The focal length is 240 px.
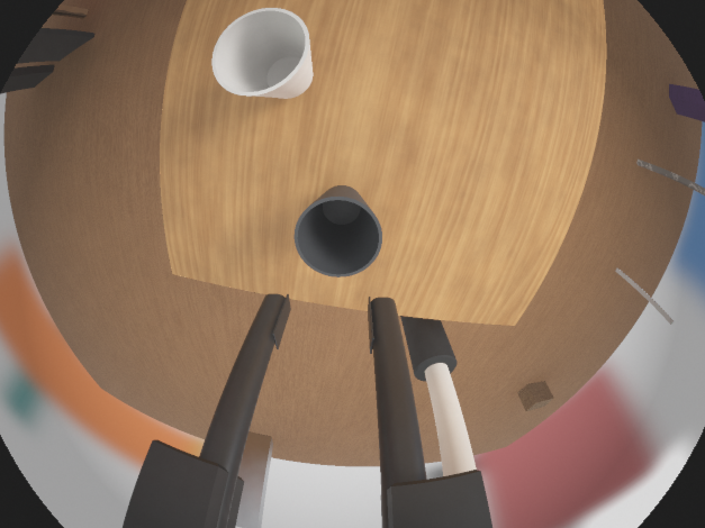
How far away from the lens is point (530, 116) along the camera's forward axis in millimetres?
219

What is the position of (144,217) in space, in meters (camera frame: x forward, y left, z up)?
(0.997, 1.174, 0.264)

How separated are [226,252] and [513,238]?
425mm

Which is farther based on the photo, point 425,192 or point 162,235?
point 162,235

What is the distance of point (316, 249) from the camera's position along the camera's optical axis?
23.3 centimetres

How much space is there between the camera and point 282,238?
309mm

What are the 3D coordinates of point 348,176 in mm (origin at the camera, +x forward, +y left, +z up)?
(271, 5, 102)

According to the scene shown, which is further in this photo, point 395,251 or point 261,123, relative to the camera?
point 395,251

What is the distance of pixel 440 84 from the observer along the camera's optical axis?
212 mm

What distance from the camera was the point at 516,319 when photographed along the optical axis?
39.7cm

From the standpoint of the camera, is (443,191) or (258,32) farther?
(443,191)

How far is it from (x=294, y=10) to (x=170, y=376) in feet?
9.333

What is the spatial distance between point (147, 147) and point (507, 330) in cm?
248.5

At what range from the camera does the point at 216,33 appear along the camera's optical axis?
0.164m

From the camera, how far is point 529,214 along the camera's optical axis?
0.290 metres

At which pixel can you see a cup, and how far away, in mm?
(339, 234), 277 mm

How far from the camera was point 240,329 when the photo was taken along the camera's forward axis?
4.582ft

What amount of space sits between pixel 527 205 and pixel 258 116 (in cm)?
37.9
